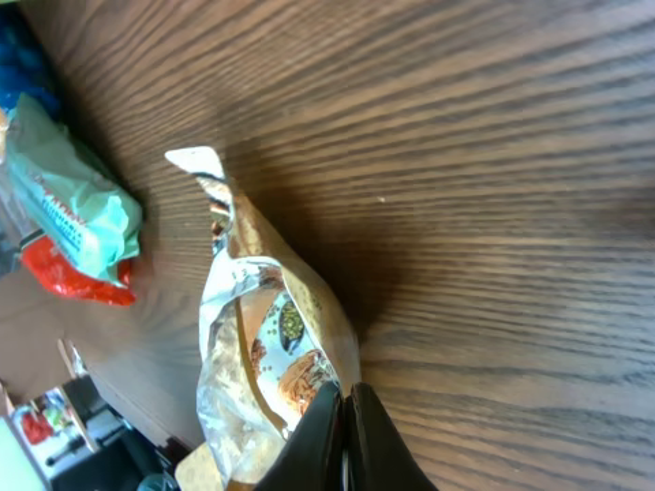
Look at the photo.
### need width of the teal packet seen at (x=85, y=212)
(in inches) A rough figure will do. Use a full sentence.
Width-wise, the teal packet seen at (x=85, y=212) comes in at 2 inches.

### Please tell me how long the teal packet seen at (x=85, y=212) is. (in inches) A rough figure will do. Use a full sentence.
The actual length of the teal packet seen at (x=85, y=212) is close to 4 inches.

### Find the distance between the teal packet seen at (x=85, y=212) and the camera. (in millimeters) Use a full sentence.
The z-distance from the camera to the teal packet seen at (x=85, y=212) is 247 millimeters.

